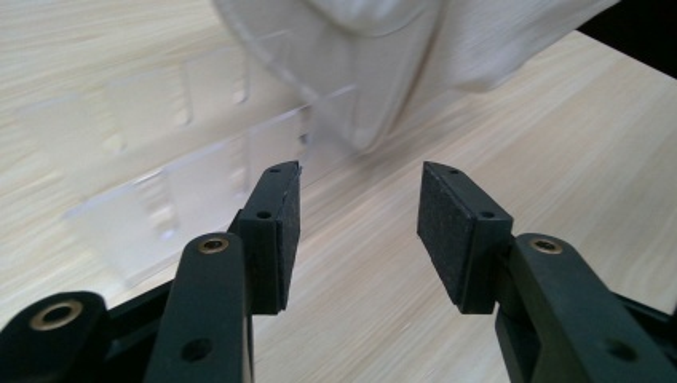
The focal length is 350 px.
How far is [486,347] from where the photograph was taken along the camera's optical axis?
178mm

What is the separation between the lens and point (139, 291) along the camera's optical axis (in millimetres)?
173

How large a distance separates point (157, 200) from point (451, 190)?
4.63 inches

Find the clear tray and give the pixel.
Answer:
[184,160]

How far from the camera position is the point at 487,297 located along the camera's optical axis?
3.33 inches

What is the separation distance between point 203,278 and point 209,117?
0.172 meters

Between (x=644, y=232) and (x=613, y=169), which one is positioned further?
(x=613, y=169)

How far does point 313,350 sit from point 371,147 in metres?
0.108

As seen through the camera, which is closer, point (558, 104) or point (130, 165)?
point (130, 165)

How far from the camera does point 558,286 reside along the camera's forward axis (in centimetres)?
6.2

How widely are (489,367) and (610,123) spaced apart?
26.4cm

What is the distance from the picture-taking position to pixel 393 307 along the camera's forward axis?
0.185 m

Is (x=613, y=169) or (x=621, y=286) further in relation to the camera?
(x=613, y=169)

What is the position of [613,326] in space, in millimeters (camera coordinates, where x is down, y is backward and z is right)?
(21, -53, 43)

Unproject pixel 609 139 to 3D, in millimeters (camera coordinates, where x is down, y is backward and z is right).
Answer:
(-45, -294, 232)

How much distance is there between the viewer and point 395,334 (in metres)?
0.176

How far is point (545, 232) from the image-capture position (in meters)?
0.227

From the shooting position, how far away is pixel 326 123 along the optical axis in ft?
0.619
